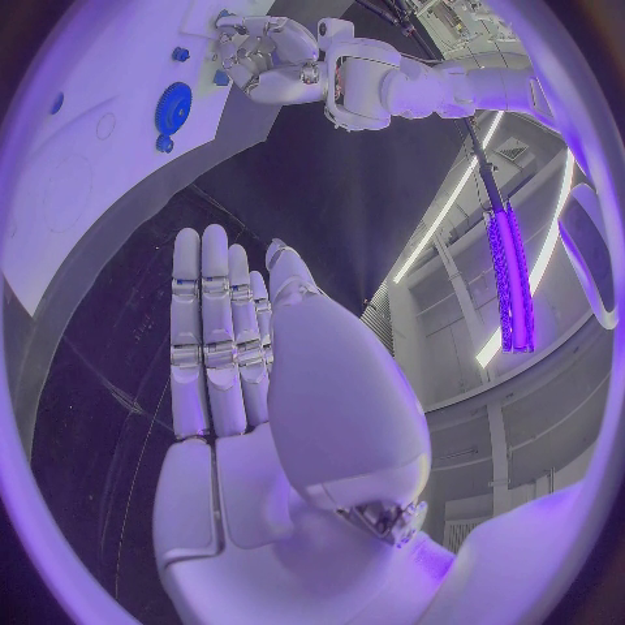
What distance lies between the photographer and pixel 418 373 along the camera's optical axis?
77.38 inches

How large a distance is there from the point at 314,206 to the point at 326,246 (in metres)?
0.229

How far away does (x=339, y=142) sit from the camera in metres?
0.791

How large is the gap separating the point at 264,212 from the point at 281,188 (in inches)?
5.89

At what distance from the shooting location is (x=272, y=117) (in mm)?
489

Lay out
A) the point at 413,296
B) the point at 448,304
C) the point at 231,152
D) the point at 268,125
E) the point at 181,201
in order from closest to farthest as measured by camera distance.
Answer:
the point at 231,152 → the point at 268,125 → the point at 181,201 → the point at 448,304 → the point at 413,296

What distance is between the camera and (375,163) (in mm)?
870

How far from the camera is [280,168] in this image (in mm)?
828

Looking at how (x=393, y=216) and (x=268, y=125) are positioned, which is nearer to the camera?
(x=268, y=125)

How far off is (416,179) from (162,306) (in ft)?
5.135

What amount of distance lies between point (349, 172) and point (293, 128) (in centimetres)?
37.5

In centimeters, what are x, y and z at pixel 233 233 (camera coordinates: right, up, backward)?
(-40.8, 35.2, -90.0)

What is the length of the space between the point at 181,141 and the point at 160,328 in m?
0.610

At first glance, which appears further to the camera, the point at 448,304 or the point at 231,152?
the point at 448,304

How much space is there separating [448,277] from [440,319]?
0.568m

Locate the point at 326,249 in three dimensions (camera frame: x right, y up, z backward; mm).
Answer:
(129, 328, -1118)

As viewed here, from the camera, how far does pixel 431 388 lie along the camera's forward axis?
207.8 centimetres

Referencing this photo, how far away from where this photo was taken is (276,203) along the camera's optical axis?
92.4 cm

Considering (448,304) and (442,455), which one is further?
(448,304)

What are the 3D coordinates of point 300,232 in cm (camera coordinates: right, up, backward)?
(-3.9, 39.0, -103.3)

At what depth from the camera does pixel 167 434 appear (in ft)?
1.552

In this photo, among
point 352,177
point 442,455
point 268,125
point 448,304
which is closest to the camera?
point 268,125

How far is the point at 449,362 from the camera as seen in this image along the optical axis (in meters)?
1.978
